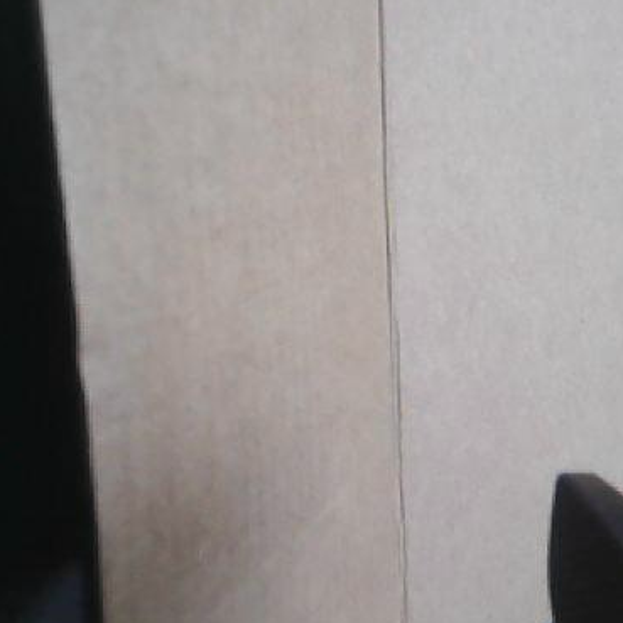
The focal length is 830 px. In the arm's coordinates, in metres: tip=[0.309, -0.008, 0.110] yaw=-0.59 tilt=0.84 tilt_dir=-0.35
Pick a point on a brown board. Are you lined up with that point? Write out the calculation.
Brown board: pixel (311, 294)
Where the gripper would land if lowered vertically: (200, 483)
Offset right in the image ≈ 0.030 m
Offset up in the image ≈ 0.029 m
Image right, in the arm's axes = (cos(yaw), sin(yaw)) = (cos(-0.59), sin(-0.59)) = (0.831, -0.556)
Image up, in the arm's axes = (-sin(yaw), cos(yaw)) = (0.556, 0.831)
Move = offset right · image right + offset up · image up = 0.030 · (0.831, -0.556) + 0.029 · (0.556, 0.831) = (0.041, 0.007) m
Goal = tip + move = (0.309, -0.008) + (0.041, 0.007) = (0.350, -0.001) m
Distance to move = √(0.041² + 0.007²) = 0.042 m
Lined up (within 0.02 m)? 0.042 ≥ 0.02, so no
